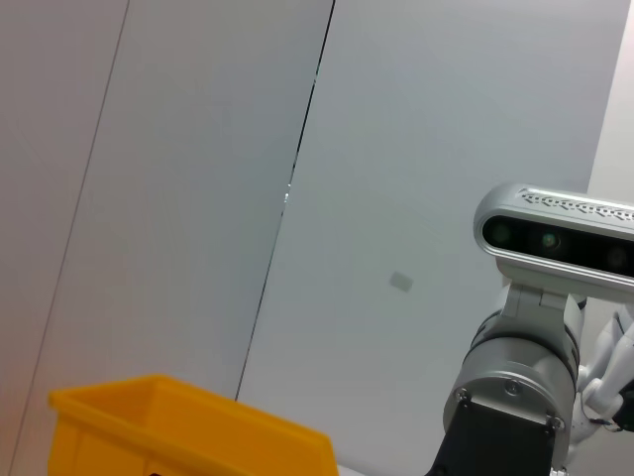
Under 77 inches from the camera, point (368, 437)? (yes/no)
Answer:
yes
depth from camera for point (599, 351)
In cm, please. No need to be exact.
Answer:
207 centimetres
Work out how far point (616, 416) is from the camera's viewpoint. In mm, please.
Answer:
1847 millimetres
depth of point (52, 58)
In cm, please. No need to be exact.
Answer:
47 centimetres
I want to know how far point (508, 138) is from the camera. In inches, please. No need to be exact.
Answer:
32 inches
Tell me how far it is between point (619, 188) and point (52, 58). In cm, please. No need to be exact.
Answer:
233 centimetres
